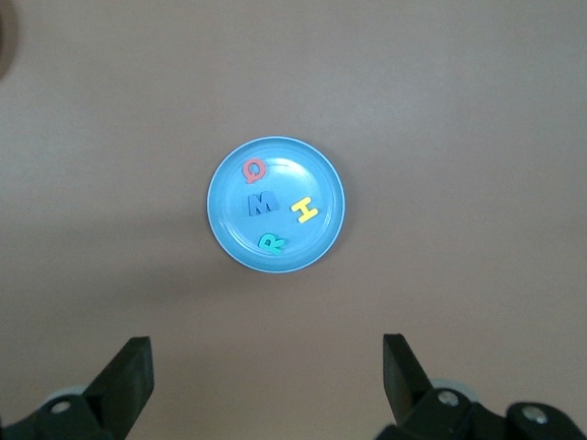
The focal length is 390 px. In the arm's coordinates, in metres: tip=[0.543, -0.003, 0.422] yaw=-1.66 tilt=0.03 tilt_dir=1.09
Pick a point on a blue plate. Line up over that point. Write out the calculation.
Blue plate: pixel (275, 200)
Spot straight below the gripper: (292, 208)
Error right in the picture: about -0.024 m
Error up in the picture: about 0.012 m
Picture right, in the arm's axes = (cos(yaw), sin(yaw)) = (cos(-1.66), sin(-1.66)) = (-0.089, -0.996)
Picture up, in the arm's axes = (-sin(yaw), cos(yaw)) = (0.996, -0.089)
Move = error right * picture right + error up * picture up = -0.024 * (-0.089, -0.996) + 0.012 * (0.996, -0.089) = (0.014, 0.023) m
Target = tip + move = (0.543, -0.003) + (0.014, 0.023) = (0.557, 0.020) m
Length of the move = sqrt(0.014^2 + 0.023^2) = 0.027 m
Lined up before the move (within 0.02 m)? 0.027 >= 0.02, so no
